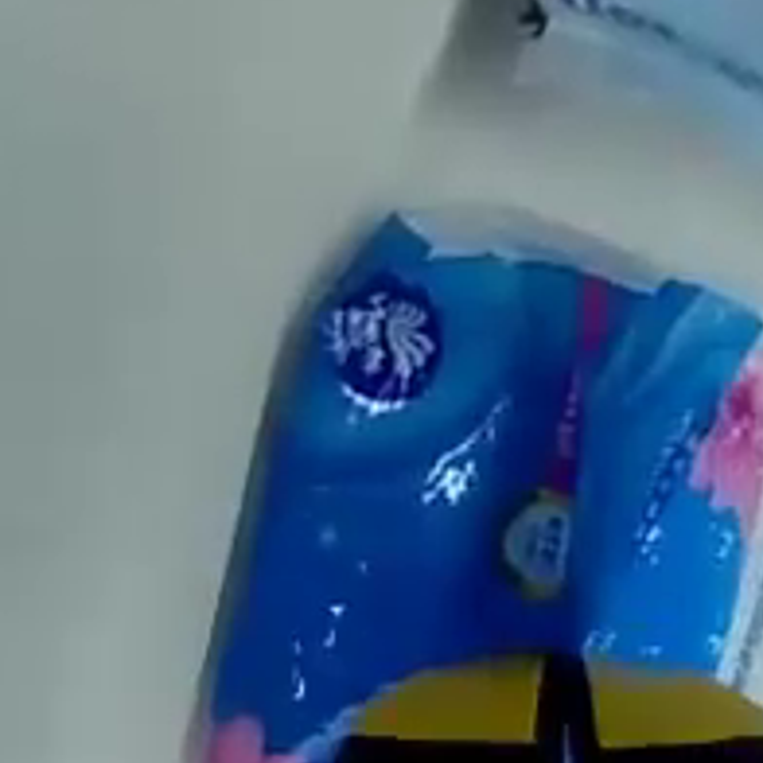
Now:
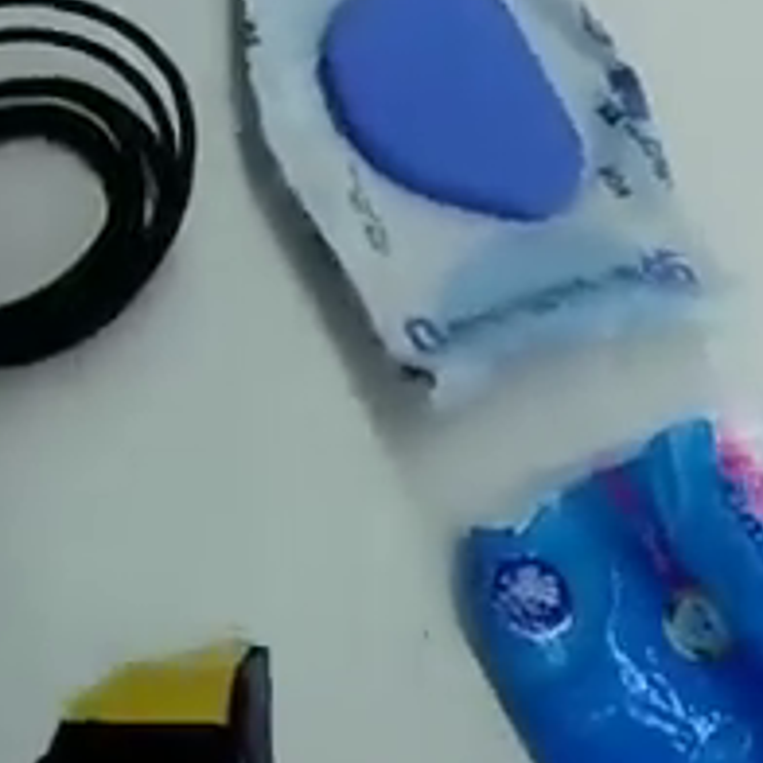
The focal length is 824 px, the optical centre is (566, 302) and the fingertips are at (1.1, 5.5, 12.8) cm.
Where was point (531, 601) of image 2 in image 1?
[379, 347]
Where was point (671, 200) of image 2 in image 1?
out of view
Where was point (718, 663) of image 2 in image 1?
[527, 606]
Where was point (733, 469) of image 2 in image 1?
[736, 410]
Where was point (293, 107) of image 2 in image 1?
out of view
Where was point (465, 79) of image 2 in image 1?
out of view
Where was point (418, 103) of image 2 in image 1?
out of view
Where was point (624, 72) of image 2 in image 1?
out of view
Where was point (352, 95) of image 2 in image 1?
out of view
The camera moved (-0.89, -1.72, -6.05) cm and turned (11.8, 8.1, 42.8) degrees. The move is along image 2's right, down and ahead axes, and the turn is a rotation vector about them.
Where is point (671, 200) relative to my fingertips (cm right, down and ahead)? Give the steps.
Same point in image 1: out of view, so can't triangulate
Depth by eye ~ 26.2 cm
Right of the camera = (x - centre x) * depth / focal length = (671 - 566) * 26.2 / 824 = 3.3 cm
Down from the camera = (y - centre y) * depth / focal length = (200 - 302) * 26.2 / 824 = -3.2 cm
Offset = (right, down, depth) - fingertips = (3.3, -3.2, 26.2) - (1.1, 5.5, 12.8) = (2.2, -8.7, 13.4) cm
Would closing now pinch that exact spot? no
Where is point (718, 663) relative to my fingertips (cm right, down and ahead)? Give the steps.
Same point in image 1: (527, 606)
Lens distortion: too large to triangulate
Depth by eye ~ 18.3 cm
Right of the camera ~ 3.7 cm
Down from the camera ~ 8.7 cm
Offset = (right, down, depth) - fingertips = (3.7, 8.7, 18.3) - (1.1, 5.5, 12.8) = (2.6, 3.2, 5.5) cm
Would closing now pinch that exact spot? no
